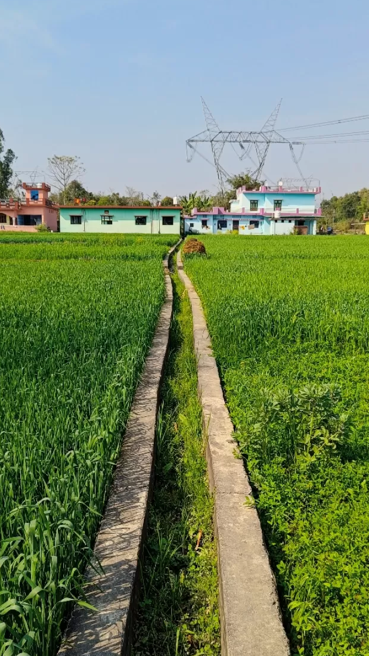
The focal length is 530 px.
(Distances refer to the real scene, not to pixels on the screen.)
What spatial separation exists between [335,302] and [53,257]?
15566mm

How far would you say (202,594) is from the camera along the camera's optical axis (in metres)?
2.59

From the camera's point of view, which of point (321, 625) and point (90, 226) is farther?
point (90, 226)

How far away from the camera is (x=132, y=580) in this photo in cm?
216

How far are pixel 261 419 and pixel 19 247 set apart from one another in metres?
24.7

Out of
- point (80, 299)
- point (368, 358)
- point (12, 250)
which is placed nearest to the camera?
point (368, 358)

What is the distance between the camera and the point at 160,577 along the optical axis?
8.72ft

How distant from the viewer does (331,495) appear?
3019mm

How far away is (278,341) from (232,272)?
691 centimetres

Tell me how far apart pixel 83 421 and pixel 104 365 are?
1332 mm

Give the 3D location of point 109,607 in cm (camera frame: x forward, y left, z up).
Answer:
(199, 29, -109)

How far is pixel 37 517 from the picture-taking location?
85.7 inches

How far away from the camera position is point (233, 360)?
5999mm

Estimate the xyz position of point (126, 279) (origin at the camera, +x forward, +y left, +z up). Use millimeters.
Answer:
(11797, 1302, 1059)

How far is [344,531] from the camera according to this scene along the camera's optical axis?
2607mm

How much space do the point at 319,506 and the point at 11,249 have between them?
24.3m

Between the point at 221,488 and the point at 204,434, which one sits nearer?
the point at 221,488

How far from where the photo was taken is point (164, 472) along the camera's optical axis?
3849 millimetres

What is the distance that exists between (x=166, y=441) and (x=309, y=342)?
2947mm

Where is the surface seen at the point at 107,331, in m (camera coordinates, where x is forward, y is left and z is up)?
(6.23, 0.91, -0.04)

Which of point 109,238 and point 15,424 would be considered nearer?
point 15,424

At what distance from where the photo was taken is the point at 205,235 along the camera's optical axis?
4903 cm

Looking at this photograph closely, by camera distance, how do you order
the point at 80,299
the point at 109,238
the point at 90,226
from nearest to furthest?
the point at 80,299, the point at 109,238, the point at 90,226
